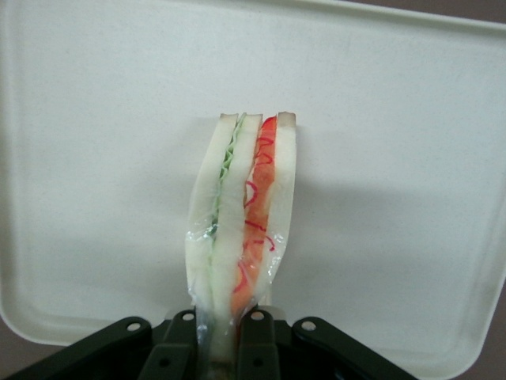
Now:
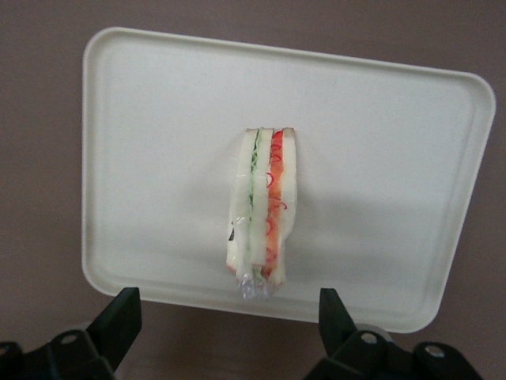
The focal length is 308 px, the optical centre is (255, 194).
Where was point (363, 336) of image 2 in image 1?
on the gripper
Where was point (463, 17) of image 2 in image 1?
out of view
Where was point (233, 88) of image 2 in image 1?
[204, 52]
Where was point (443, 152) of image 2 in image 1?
[493, 142]
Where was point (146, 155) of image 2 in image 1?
[83, 150]
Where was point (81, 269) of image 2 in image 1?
[0, 307]
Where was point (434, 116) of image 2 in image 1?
[483, 93]
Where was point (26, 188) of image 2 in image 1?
out of view
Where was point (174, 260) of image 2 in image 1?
[129, 291]
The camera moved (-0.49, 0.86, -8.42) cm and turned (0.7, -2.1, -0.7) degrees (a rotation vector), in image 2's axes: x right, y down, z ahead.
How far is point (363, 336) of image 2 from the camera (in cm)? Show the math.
Match in image 1: it moves with the camera, so can't triangulate
Estimated depth ≈ 10.5 cm
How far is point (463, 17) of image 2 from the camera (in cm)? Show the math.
Match in image 1: out of view, so can't triangulate
Estimated depth ≈ 26.9 cm
